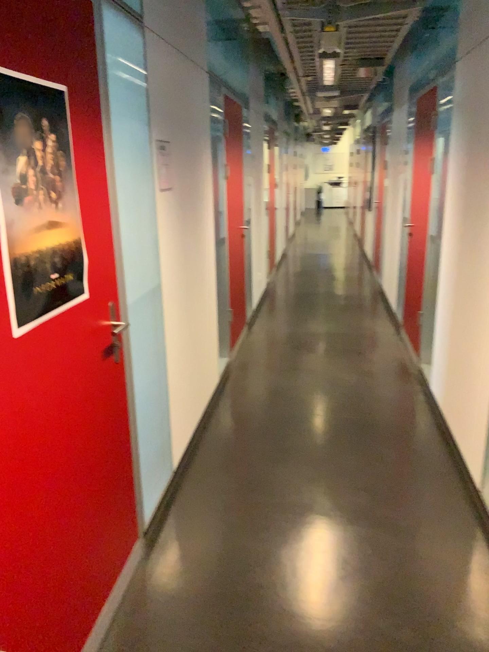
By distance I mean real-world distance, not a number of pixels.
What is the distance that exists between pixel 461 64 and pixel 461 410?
1759 millimetres

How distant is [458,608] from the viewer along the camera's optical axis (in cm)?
200

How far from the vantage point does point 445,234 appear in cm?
292

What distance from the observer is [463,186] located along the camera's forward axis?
2791 mm

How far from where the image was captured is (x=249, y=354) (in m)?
4.77

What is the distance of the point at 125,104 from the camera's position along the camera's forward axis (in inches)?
78.7

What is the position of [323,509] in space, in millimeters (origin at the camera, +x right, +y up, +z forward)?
(382, -910, 2588)

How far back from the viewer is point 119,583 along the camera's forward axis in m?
2.01

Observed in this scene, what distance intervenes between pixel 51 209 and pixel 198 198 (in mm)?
1887

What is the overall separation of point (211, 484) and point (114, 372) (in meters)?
1.09

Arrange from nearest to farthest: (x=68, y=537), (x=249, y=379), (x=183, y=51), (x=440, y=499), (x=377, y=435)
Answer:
1. (x=68, y=537)
2. (x=440, y=499)
3. (x=183, y=51)
4. (x=377, y=435)
5. (x=249, y=379)

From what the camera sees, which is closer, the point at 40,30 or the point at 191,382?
the point at 40,30

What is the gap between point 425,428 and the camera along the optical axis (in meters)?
3.34

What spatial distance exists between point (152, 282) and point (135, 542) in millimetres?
1088

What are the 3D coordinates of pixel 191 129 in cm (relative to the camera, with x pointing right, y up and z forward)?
(-30, 107, 307)

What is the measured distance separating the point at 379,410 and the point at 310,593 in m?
1.73

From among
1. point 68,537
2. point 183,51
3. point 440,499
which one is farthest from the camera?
point 183,51

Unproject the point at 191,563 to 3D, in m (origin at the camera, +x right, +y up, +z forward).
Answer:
(-0.22, -1.01, 2.25)

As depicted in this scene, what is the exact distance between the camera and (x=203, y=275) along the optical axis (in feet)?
10.7

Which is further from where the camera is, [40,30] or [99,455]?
[99,455]

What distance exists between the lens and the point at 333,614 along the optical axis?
6.51 ft

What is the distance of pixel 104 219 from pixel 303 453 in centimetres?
184

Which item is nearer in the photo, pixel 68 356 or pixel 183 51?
pixel 68 356
